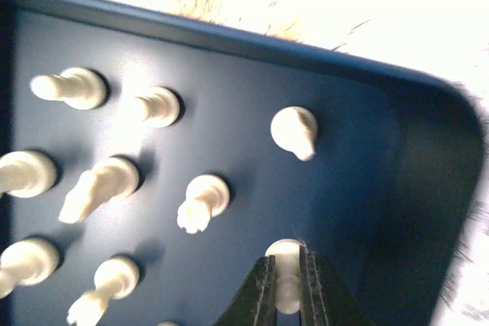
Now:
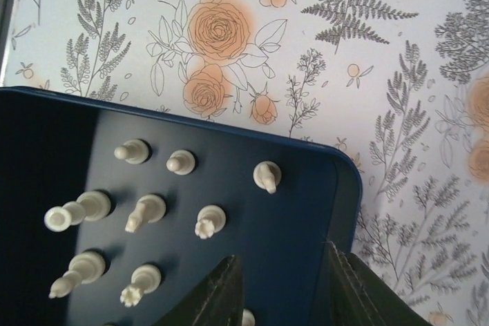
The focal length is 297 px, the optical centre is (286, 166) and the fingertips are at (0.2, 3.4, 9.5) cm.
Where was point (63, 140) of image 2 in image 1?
out of view
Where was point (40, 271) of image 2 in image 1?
out of view
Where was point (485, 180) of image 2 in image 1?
out of view
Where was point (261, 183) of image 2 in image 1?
[285, 142]
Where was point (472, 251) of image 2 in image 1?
out of view
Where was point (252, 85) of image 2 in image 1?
out of view
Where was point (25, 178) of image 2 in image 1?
out of view
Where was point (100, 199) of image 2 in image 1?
[34, 164]
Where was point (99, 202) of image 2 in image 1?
[32, 169]
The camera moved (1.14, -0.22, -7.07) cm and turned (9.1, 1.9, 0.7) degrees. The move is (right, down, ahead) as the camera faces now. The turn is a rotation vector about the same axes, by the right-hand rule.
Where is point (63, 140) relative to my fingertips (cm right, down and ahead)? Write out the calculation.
Same point in image 1: out of view, so can't triangulate
Depth by eye ≈ 18.4 cm
Right of the camera ≈ -14.0 cm
Down from the camera ≈ -1.6 cm
Offset = (right, down, depth) - fingertips = (-14.0, -1.6, 18.4) - (0.2, 3.4, 9.5) = (-14.2, -5.0, 8.9) cm
Between the fingers? no
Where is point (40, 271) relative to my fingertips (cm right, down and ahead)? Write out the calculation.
Same point in image 1: out of view, so can't triangulate
Depth by eye ≈ 18.8 cm
Right of the camera ≈ -15.8 cm
Down from the camera ≈ 6.8 cm
Offset = (right, down, depth) - fingertips = (-15.8, 6.8, 18.8) - (0.2, 3.4, 9.5) = (-16.0, 3.4, 9.3) cm
Between the fingers? no
